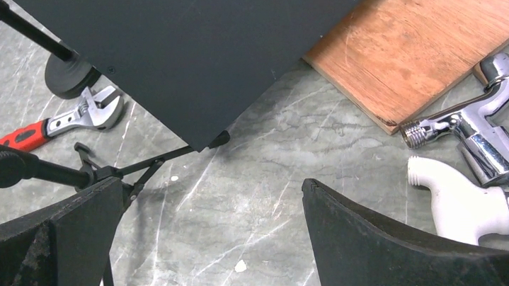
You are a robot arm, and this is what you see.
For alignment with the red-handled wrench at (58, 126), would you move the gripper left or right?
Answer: left
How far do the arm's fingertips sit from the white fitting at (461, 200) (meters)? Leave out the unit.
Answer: 0.157
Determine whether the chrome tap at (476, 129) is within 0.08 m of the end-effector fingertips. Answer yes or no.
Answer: no
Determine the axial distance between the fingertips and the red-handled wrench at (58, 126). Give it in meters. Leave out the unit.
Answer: 0.193
